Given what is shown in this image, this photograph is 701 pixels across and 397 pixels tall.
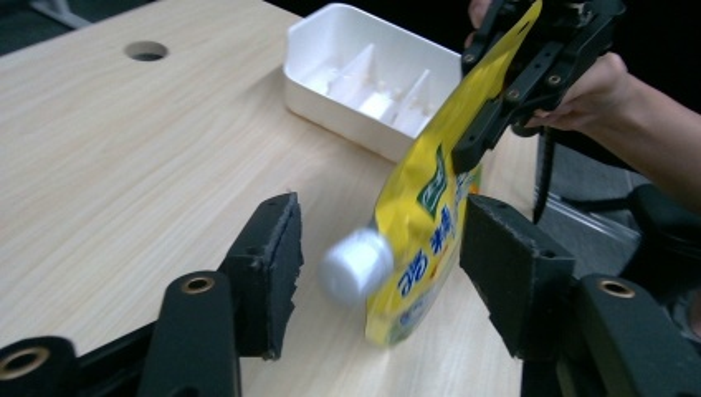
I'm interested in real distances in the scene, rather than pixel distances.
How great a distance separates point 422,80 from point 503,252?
1.349 ft

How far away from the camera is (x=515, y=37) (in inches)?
7.36

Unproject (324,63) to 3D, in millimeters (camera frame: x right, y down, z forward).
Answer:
(-35, -185, 491)

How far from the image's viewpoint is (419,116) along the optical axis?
19.15 inches

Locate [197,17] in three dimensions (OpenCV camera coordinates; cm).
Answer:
(-22.7, -26.8, 52.7)

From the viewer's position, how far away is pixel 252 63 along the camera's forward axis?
0.482 m

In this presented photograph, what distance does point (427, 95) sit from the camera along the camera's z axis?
0.485 meters

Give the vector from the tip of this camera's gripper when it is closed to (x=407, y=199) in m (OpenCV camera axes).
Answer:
(0.018, -0.007, 0.061)

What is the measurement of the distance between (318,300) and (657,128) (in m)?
0.314

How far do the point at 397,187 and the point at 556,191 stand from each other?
5.056 ft

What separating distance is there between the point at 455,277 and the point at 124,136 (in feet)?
1.148

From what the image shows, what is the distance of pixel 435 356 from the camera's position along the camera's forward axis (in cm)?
28.6

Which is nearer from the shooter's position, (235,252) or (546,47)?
(235,252)

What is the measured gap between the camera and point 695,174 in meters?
0.319

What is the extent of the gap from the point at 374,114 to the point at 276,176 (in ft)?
0.550

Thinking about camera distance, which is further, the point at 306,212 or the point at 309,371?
the point at 306,212

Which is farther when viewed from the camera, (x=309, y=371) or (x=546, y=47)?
(x=309, y=371)

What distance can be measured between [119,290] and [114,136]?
16.8 cm

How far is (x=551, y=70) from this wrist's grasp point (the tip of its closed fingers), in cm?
15.7

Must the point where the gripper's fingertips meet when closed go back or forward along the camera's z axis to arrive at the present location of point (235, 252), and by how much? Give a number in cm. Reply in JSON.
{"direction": "back", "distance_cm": 4.1}

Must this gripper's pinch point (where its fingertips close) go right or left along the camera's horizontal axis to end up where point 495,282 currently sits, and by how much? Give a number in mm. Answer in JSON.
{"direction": "right", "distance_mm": 24}

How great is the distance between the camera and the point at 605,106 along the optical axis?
0.272 metres

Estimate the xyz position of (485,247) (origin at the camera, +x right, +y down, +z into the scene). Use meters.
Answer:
(0.033, 0.012, 0.089)

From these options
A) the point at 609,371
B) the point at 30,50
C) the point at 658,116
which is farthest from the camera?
the point at 30,50

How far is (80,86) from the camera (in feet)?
1.258

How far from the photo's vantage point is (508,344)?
7.8 cm

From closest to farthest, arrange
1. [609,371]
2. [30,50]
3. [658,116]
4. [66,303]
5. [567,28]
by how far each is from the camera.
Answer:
[609,371], [567,28], [66,303], [658,116], [30,50]
